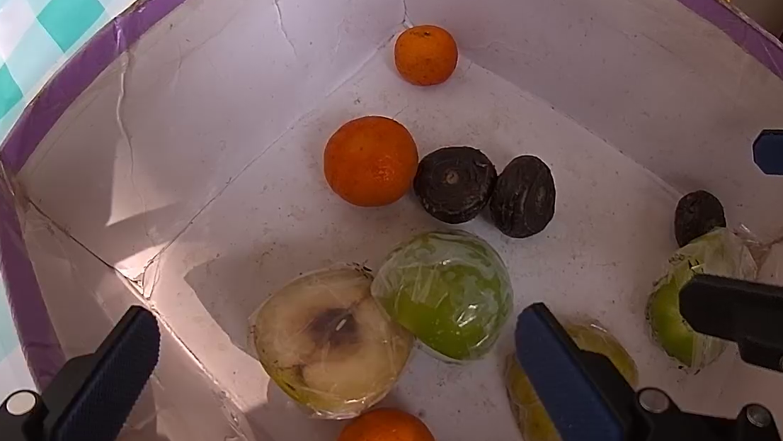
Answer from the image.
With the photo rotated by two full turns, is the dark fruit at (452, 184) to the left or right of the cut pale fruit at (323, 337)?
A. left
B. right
B
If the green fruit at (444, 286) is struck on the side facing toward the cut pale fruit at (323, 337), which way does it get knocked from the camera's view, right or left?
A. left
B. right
B
